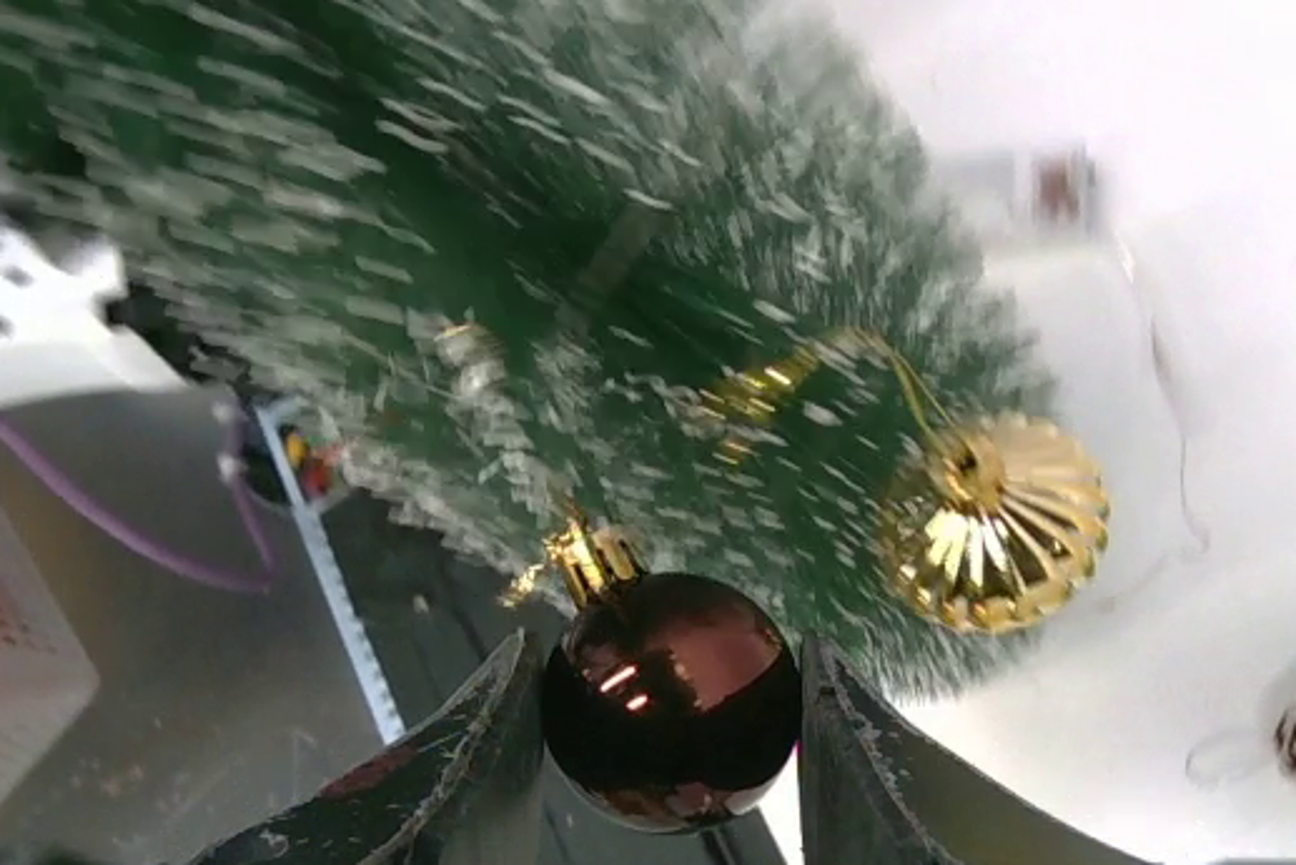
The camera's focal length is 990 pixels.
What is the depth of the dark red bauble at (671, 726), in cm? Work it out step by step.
Actual size: about 3.5 cm
Endpoints: (671, 575), (671, 831)
Apparent size = 831 - 575 = 256 px
Depth = focal length * actual size / apparent size = 990 * 3.5 / 256 = 13.5 cm
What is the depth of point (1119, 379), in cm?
38.0
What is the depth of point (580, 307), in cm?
18.2
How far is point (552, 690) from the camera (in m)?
0.132
